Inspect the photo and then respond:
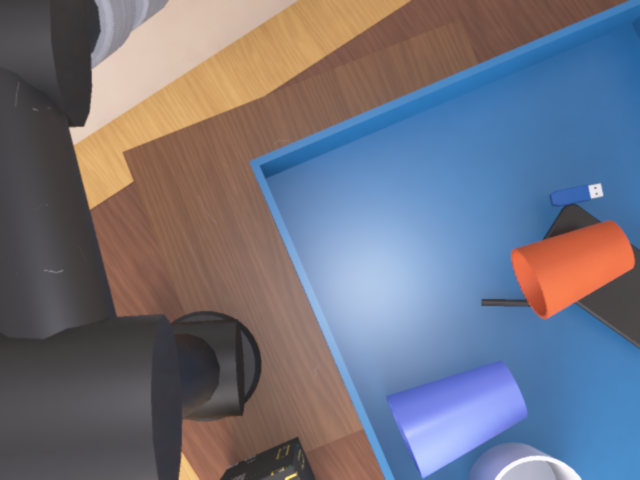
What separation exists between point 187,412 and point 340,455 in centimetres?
32.8

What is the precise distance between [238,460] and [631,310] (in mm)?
386

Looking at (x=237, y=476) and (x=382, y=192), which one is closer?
(x=237, y=476)

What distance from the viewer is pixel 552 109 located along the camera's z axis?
88.2cm

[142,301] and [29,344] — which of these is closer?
[29,344]

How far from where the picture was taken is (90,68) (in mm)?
472

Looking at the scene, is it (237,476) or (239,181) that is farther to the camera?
(239,181)

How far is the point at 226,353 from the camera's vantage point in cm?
68.9

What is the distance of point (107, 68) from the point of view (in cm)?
144.5

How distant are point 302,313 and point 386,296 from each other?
0.264ft

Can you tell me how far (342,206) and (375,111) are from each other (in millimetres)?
107

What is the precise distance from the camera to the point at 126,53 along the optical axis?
4.716ft

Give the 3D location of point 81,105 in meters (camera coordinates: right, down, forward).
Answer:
(-0.116, -0.065, 0.448)

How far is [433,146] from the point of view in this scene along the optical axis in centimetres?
87.8

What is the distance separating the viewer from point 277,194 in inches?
34.38

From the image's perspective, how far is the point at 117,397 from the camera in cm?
33.6

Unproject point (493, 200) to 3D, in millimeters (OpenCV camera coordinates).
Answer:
(165, -37, 873)
